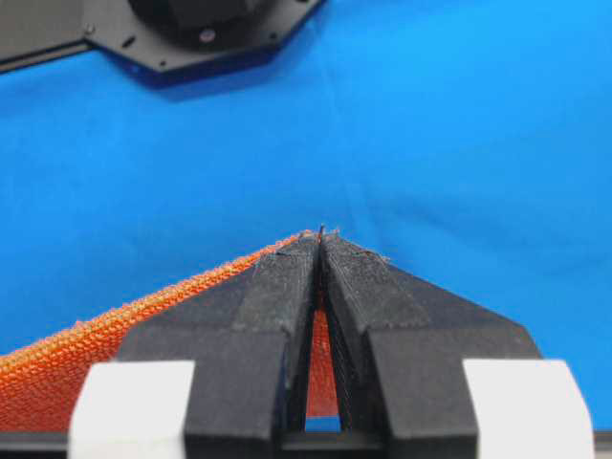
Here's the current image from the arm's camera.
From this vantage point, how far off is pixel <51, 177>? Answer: Around 40.9 centimeters.
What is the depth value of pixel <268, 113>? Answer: Around 40.3 centimeters.
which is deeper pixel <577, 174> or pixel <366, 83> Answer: Pixel <366, 83>.
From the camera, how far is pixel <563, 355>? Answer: Around 29.4 centimeters.
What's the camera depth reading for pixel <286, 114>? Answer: Around 40.1 centimeters.
